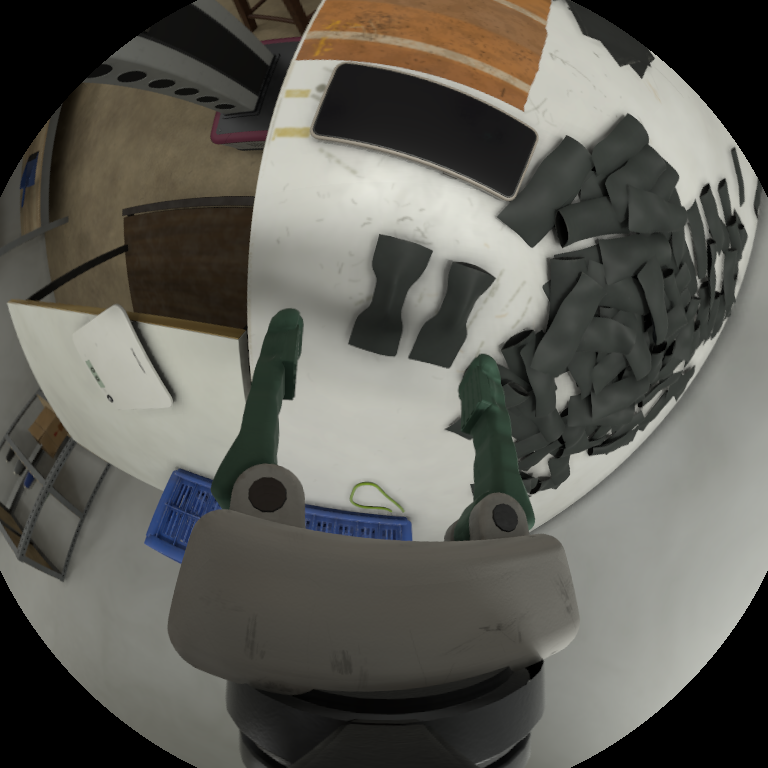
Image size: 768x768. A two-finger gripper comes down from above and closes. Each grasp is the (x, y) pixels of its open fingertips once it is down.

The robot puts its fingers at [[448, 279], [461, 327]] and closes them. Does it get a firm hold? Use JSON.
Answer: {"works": false, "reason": "too_narrow"}

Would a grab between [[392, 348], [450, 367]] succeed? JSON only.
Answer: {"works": false, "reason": "slips"}

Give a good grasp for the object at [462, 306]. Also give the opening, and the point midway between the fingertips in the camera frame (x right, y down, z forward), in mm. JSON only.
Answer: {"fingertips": [[430, 294], [478, 313]], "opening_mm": 48, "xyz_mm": [63, -70, 213]}

